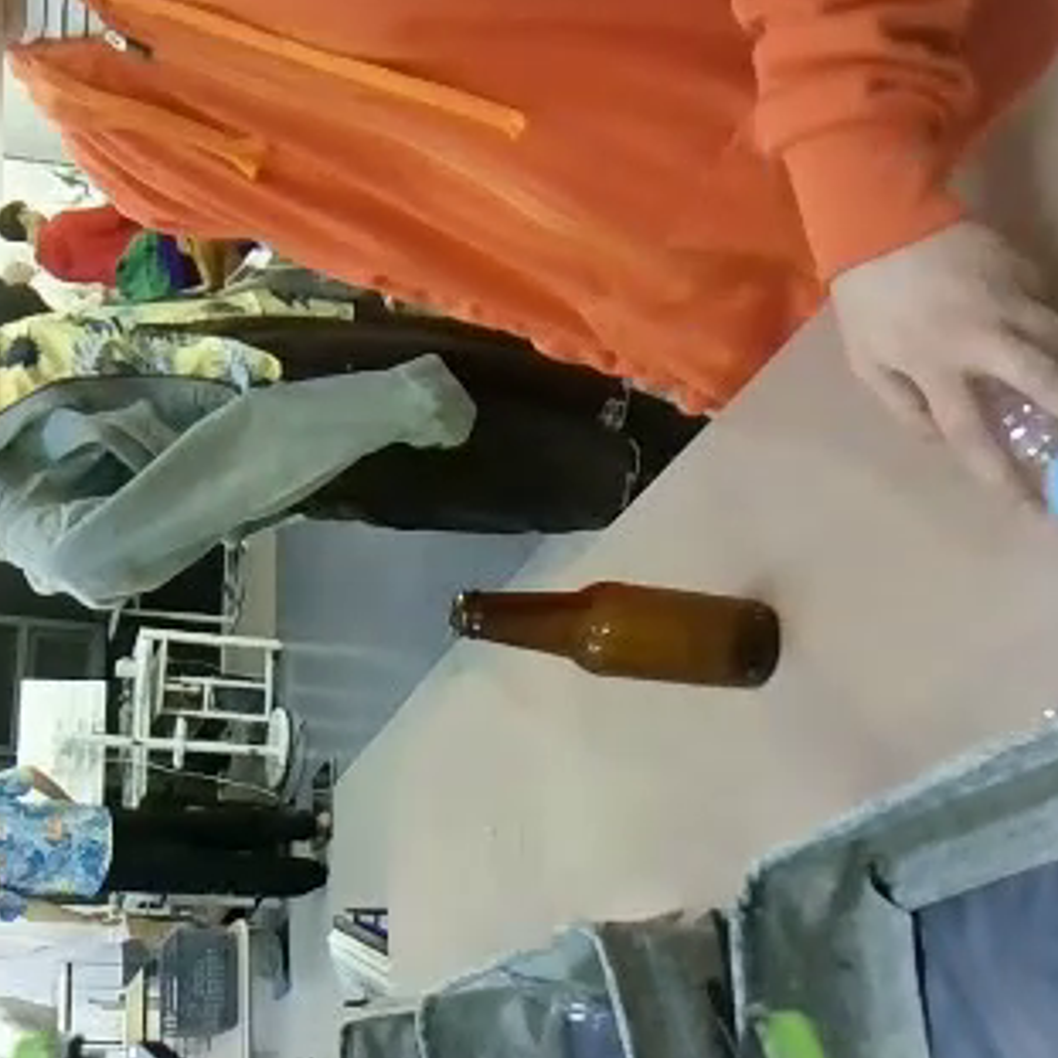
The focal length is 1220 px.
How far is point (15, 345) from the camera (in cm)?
135.1
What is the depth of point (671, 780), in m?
0.79
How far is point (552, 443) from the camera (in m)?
1.53
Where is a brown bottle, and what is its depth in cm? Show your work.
Location: (654, 634)
Edges: (610, 675), (619, 584)
Size in pixels = sqrt((619 - 610)**2 + (675 - 584)**2) = 91 px
Physical size ~ 5.1 cm
Depth = focal length * physical size / size in pixels = 1220 * 5.1 / 91 = 68.4 cm
